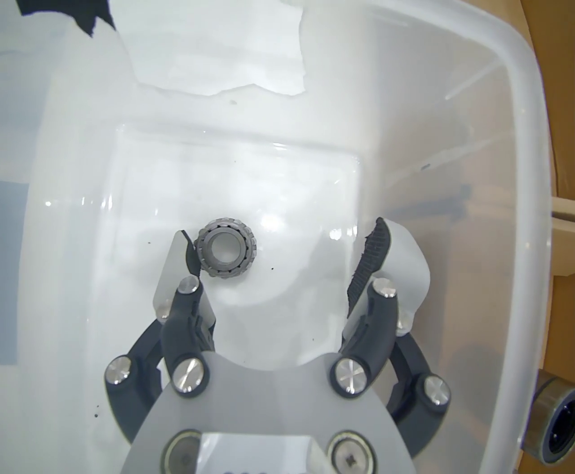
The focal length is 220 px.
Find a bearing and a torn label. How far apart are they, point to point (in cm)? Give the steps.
Bearing: pixel (227, 248), depth ≈ 13.2 cm
Torn label: pixel (216, 49), depth ≈ 14.5 cm
Gap across the image ≈ 13.8 cm
Depth gap = 14.5 - 13.2 = 1.3 cm
Distance = √(gap across the image² + depth gap²) = √(13.8² + 1.3²) = 13.9 cm
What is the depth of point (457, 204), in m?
0.09
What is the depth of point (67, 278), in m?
0.12
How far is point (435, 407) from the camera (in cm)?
5.7
